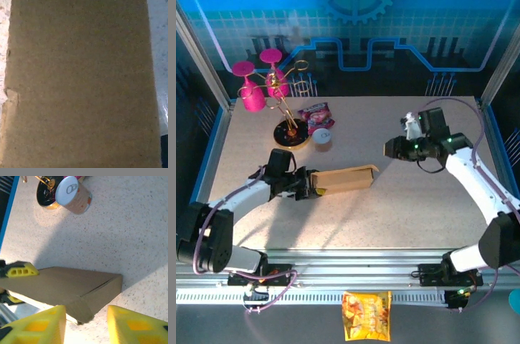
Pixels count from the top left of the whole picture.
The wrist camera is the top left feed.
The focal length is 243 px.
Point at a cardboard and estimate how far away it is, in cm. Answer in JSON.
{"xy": [78, 126], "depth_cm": 5.8}
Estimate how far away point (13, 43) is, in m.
0.063
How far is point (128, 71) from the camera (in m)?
0.060
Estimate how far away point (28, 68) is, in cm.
6.2
